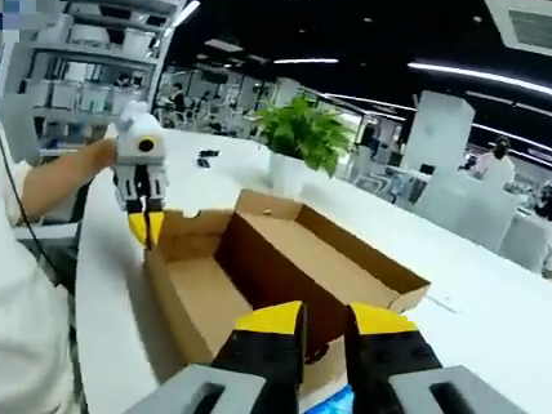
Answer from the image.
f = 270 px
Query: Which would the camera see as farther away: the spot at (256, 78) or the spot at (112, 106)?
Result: the spot at (256, 78)
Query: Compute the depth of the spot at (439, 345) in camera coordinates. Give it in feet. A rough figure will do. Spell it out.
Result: one foot
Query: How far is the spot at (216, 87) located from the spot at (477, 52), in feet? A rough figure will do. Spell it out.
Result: sixteen feet
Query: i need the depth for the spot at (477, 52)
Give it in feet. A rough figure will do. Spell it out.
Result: seven feet
